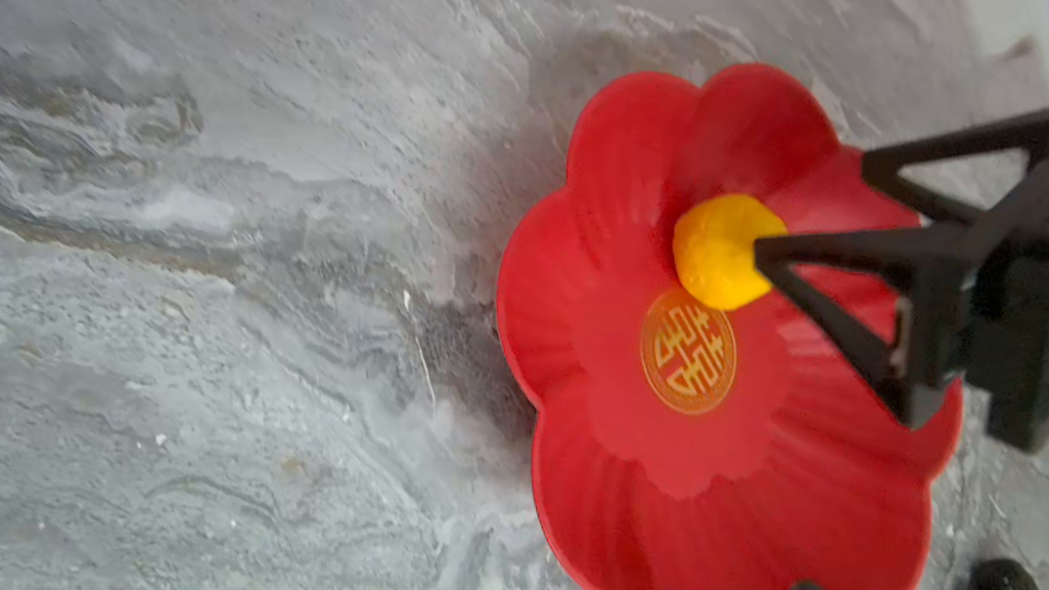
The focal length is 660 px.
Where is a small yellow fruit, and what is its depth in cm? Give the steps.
Location: (719, 228)
Edge pixels: (709, 307), (739, 194)
Size in the image = sqrt((739 - 709)^2 + (307 - 194)^2) = 117 px
True size ≈ 5.3 cm
Depth = focal length * true size / size in the image = 660 * 5.3 / 117 = 29.9 cm
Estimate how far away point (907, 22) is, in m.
0.445
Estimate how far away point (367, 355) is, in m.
0.285
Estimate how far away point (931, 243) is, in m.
0.206
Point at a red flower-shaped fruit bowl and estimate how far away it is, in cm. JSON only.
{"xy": [732, 473], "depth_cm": 33.6}
